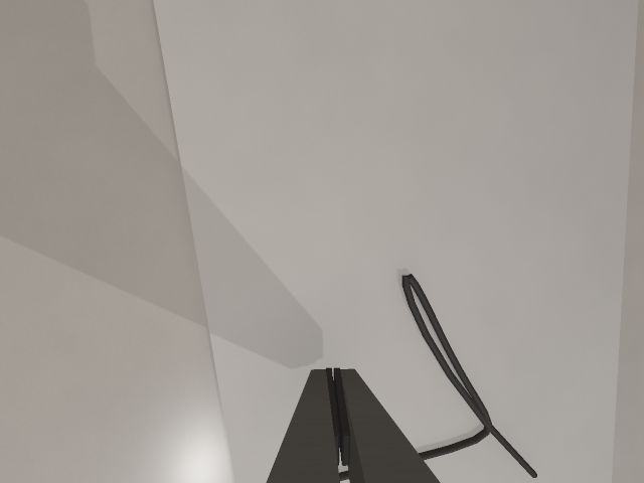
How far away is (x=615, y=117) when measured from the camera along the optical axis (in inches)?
7.03

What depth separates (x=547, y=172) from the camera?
0.173 metres

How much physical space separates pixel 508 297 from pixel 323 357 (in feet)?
0.309

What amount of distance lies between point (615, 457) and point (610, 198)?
15.7cm

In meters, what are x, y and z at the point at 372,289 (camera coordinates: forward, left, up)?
(0.157, -0.022, -0.020)

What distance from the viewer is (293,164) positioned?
0.457ft

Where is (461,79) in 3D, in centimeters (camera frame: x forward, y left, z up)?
(15.3, -5.8, 6.7)

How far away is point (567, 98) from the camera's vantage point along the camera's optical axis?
169mm

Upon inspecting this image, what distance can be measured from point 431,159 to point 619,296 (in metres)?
0.137

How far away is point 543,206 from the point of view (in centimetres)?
17.5

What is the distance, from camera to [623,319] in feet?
0.670

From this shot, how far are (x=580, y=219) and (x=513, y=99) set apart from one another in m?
0.071

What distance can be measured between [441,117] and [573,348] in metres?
0.142

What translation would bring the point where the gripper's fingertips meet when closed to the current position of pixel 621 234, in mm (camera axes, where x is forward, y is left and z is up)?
(44, -151, 59)

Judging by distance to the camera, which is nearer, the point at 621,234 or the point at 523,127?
the point at 523,127

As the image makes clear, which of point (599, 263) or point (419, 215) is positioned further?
point (599, 263)

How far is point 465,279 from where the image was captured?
16.9 centimetres

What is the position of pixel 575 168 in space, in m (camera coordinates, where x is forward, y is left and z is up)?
(0.177, -0.121, 0.035)

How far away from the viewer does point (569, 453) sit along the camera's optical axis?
20.7cm

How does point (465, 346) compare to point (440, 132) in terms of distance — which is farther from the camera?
point (465, 346)

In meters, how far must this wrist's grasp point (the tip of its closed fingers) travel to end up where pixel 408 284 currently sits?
0.050

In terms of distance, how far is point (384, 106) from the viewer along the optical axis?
146mm

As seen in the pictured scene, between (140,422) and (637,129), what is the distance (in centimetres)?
26.3
